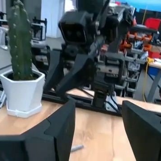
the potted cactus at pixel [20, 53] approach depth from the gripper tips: 350 millimetres
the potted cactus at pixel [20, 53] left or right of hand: left
